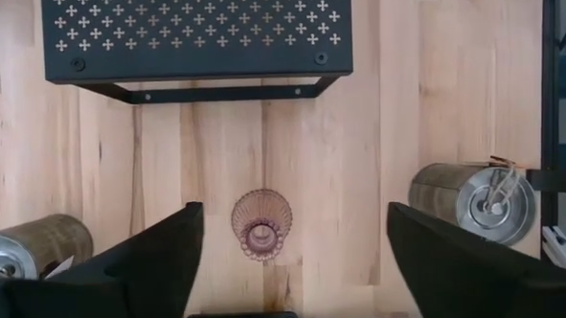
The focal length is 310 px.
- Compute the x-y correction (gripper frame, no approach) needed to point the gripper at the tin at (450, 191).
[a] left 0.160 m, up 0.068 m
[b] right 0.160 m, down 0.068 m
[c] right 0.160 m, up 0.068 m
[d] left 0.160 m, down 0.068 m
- b
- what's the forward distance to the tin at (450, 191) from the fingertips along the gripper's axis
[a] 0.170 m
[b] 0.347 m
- a
